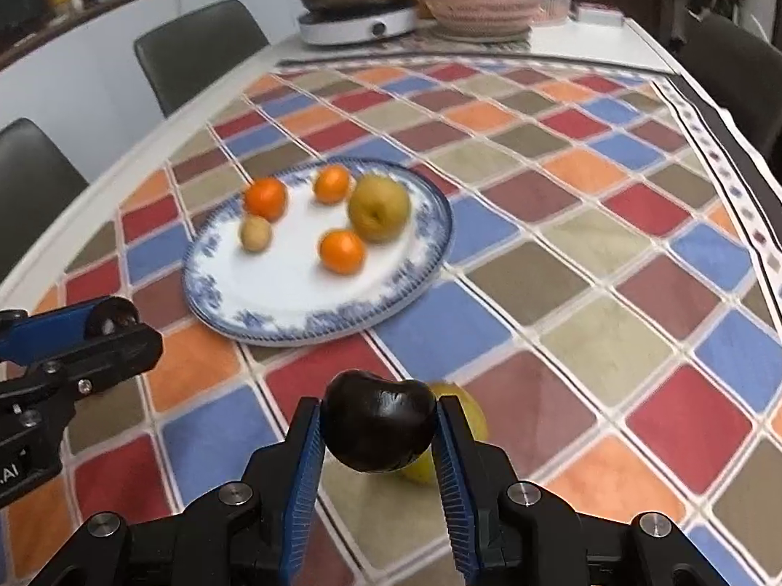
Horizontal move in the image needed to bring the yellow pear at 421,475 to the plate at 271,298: left.
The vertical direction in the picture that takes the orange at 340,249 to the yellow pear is down.
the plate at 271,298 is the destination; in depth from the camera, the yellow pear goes farther
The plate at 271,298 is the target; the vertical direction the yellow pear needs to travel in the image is up.
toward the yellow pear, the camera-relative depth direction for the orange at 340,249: closer
